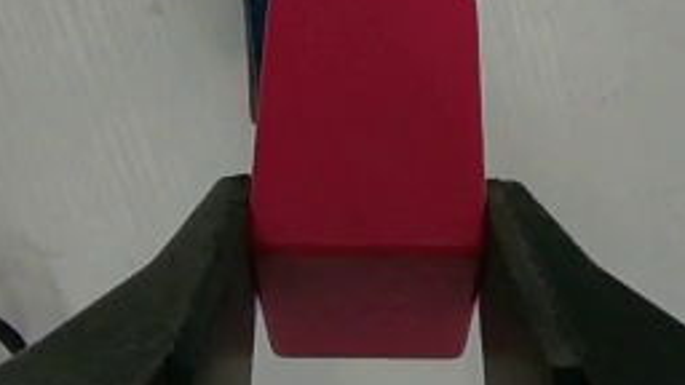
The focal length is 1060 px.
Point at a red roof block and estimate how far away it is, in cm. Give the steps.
Position in the image: (370, 153)
Edge pixels: (255, 168), (482, 168)
Apparent span = 482 - 255 = 227 px
True span ≈ 2.9 cm
Distance from the camera = focal length · true span / apparent span = 1060 · 2.9 / 227 = 13.5 cm
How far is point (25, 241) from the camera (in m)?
0.353
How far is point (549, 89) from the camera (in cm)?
36.3
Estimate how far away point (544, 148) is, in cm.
36.8
